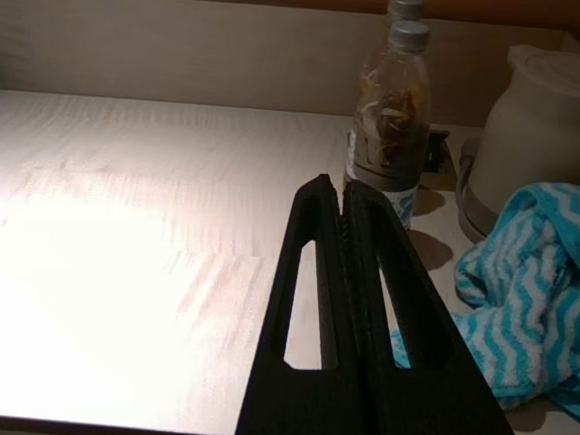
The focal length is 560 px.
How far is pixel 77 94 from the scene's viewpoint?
2.764ft

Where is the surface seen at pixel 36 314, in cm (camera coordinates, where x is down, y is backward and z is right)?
(8.6, -49.9, -22.6)

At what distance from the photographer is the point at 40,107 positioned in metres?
0.809

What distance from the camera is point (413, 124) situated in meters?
0.481

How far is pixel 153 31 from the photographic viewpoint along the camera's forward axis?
0.775 m

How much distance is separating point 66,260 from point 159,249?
0.296ft

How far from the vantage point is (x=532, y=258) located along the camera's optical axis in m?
0.440

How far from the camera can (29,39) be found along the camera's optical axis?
2.615ft

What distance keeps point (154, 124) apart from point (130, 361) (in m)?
0.408

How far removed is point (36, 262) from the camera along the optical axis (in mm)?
553

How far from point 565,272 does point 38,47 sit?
743 millimetres

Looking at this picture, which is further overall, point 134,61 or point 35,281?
point 134,61

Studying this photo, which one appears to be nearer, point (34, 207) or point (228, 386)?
point (228, 386)

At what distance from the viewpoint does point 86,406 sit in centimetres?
42.7

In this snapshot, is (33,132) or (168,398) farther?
(33,132)

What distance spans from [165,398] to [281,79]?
0.504 meters

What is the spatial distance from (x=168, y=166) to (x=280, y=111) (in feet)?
0.685

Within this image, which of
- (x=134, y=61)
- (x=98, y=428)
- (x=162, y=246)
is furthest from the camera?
(x=134, y=61)

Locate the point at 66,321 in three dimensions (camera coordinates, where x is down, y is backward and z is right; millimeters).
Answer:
(92, -493, -198)

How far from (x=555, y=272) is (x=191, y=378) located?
29.8cm

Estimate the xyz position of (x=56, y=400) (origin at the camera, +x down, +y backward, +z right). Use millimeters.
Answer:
(141, -430, -180)

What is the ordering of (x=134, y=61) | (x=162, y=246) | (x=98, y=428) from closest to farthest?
(x=98, y=428) → (x=162, y=246) → (x=134, y=61)

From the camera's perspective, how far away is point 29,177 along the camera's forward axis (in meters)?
0.668
